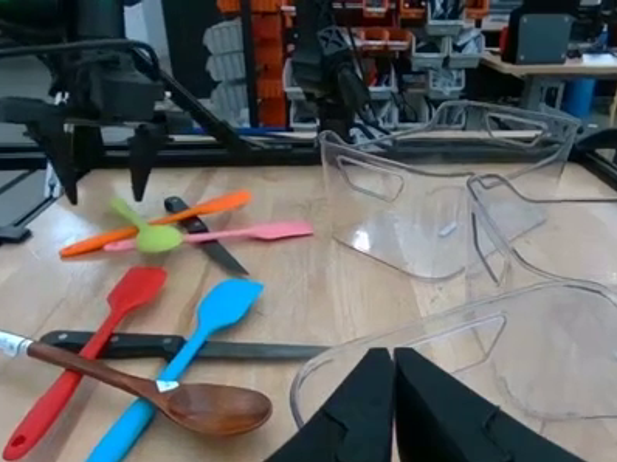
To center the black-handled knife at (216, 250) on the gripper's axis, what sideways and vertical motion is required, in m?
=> left: 0.14, down: 0.09
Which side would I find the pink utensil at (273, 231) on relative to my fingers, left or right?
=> left
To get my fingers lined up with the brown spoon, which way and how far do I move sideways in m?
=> left: 0.08
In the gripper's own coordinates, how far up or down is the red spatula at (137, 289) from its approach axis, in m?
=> down: 0.10
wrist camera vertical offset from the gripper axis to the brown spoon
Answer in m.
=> down: 0.12
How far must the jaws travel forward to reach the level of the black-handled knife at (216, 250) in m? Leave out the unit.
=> 0.38
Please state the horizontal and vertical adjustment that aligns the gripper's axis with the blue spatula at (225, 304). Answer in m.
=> left: 0.10, down: 0.10
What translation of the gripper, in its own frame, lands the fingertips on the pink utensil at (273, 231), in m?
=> left: 0.08, down: 0.08, forward: 0.42
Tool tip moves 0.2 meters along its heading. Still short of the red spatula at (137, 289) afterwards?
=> Yes
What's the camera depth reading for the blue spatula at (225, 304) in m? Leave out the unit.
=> 0.40
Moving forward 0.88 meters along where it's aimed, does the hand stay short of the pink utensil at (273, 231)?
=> No
